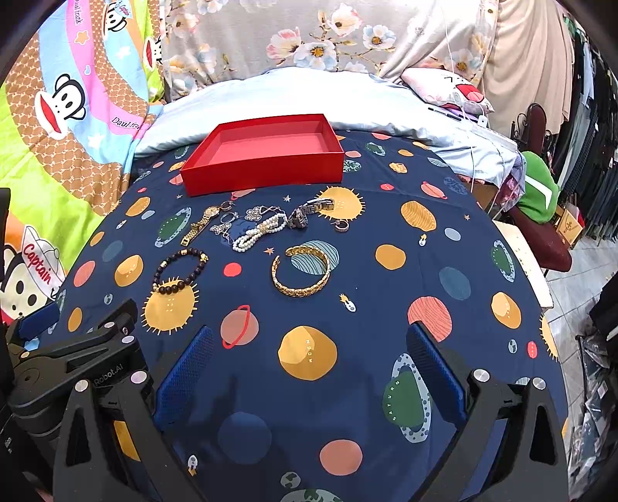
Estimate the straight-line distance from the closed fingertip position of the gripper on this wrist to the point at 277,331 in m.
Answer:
0.076

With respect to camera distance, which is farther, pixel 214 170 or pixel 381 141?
pixel 381 141

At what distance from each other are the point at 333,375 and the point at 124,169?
24.27 inches

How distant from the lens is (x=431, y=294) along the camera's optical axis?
214mm

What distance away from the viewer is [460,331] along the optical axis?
18.5 cm

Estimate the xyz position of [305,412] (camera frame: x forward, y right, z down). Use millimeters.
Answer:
(150, -3, 112)

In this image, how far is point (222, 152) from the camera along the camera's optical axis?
1.443 ft

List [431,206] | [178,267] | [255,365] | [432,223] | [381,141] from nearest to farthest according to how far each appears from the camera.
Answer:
[255,365] < [178,267] < [432,223] < [431,206] < [381,141]

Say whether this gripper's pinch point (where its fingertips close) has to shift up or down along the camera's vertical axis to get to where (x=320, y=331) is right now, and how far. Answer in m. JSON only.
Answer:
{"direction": "down", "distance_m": 0.023}

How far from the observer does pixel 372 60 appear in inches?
34.87

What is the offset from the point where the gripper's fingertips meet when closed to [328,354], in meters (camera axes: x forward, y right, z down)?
(0.052, 0.014, 0.039)

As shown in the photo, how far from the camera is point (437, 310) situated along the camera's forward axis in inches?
7.95

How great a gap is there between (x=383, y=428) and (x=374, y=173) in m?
0.351

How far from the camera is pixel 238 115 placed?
1.725ft

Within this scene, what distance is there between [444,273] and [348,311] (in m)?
0.118

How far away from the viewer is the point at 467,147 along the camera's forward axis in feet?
1.623

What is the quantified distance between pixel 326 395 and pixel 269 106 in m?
0.682

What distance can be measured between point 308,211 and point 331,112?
0.391 m

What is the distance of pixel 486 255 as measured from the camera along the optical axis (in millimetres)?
247

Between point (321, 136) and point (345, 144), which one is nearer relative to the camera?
point (345, 144)

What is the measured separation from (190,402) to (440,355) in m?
0.179

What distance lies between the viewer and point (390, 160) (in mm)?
406

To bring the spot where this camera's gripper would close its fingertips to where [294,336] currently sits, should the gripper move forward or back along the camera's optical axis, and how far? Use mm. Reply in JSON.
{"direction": "forward", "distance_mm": 63}

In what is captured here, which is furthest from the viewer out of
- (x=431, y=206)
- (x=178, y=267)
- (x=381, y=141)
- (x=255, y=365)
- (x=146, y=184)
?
(x=381, y=141)

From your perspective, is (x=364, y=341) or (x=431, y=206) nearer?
(x=364, y=341)

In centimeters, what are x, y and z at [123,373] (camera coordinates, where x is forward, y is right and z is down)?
(7.9, -9.0, 5.4)

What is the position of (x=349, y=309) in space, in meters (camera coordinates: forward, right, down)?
(0.208, 0.035, 0.044)
